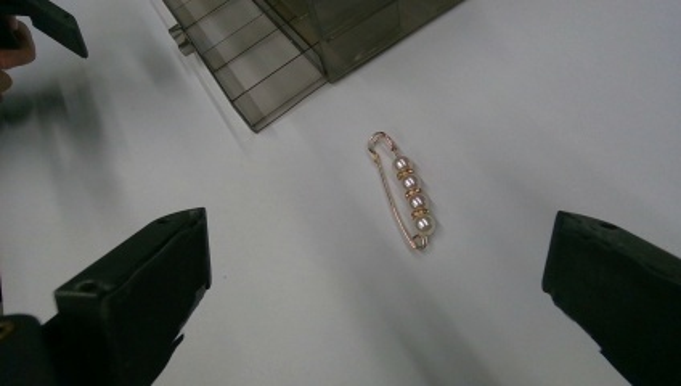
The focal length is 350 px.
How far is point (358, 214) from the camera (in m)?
0.20
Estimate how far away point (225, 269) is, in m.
0.20
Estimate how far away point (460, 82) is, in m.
0.22
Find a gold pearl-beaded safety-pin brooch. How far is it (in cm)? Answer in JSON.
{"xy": [424, 221], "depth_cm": 18.1}
